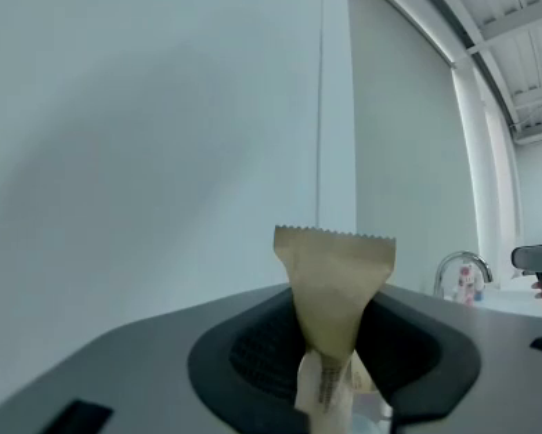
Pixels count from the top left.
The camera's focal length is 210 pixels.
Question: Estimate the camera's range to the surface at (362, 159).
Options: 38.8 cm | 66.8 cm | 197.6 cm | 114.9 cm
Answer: 66.8 cm

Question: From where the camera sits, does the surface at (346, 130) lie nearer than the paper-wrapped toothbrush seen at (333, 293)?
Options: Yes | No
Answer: No

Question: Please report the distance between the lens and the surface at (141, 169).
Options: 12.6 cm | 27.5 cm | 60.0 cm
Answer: 27.5 cm

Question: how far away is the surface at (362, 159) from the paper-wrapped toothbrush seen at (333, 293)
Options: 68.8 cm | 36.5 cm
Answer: 68.8 cm

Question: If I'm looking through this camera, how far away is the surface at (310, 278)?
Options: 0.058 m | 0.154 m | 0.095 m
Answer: 0.095 m

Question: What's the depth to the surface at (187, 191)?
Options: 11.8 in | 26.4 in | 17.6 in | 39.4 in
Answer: 11.8 in

